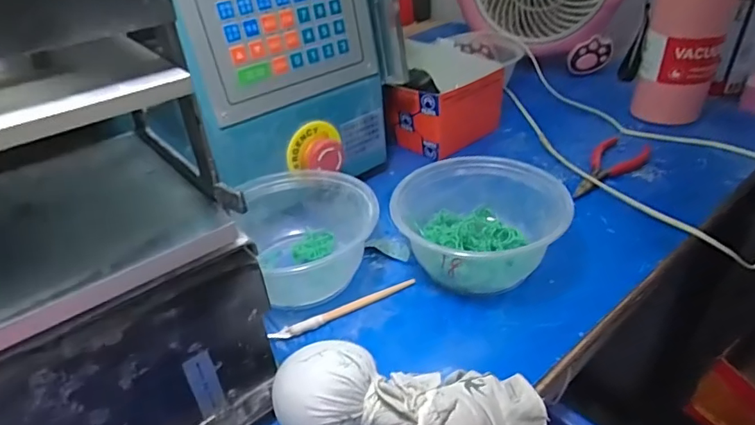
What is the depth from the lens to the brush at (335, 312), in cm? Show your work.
Opposite edges: (269, 338), (415, 282)
Actual size across the line of sight ≈ 11.9 cm
Size in the image = √((415 − 269)² + (338 − 282)²) = 156 px
Focal length ≈ 500 px
Depth = focal length × actual size ÷ size in the image = 500 × 11.9 ÷ 156 = 38.1 cm
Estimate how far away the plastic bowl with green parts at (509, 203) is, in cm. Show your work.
Opposite edges: (389, 214), (575, 214)
Actual size across the line of sight ≈ 15.1 cm
Size in the image = 575 − 389 = 186 px
Depth = focal length × actual size ÷ size in the image = 500 × 15.1 ÷ 186 = 40.6 cm
